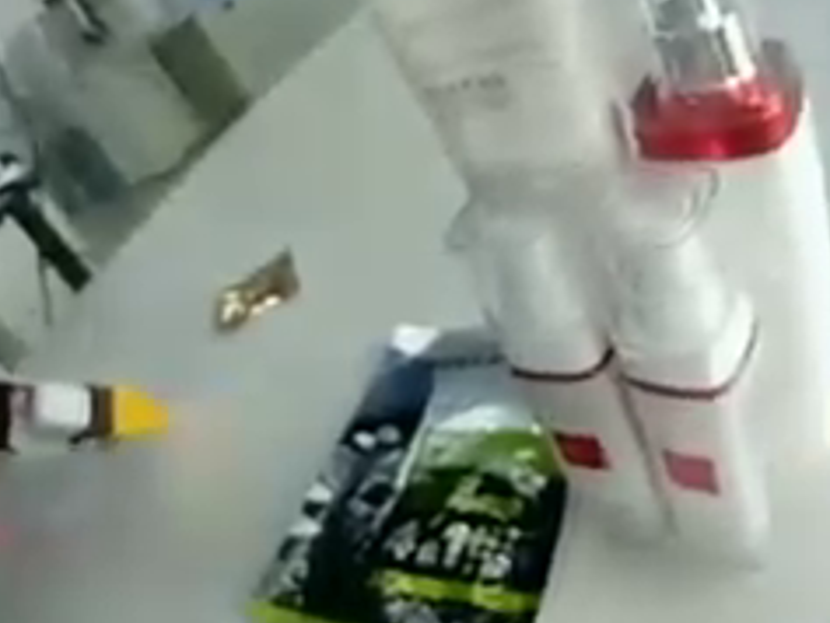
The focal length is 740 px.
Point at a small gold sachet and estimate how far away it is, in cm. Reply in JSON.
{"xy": [260, 288], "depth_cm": 49.6}
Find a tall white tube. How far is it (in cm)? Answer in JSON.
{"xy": [488, 29], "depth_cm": 15.9}
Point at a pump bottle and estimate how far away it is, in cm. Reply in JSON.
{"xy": [723, 159], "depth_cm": 14.1}
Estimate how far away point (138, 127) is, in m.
3.580
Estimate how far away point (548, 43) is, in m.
0.152
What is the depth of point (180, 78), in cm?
351.4
